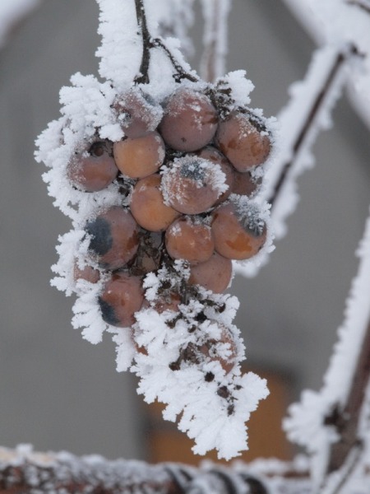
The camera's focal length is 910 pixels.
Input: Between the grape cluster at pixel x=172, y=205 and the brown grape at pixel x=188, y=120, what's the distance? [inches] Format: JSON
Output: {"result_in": 0.8}
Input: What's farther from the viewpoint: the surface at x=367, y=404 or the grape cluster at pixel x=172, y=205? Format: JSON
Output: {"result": "surface at x=367, y=404"}
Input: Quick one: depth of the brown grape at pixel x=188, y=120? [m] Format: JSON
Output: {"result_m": 0.218}
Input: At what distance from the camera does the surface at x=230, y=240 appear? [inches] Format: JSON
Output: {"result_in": 8.9}
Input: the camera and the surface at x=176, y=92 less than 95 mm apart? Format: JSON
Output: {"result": false}
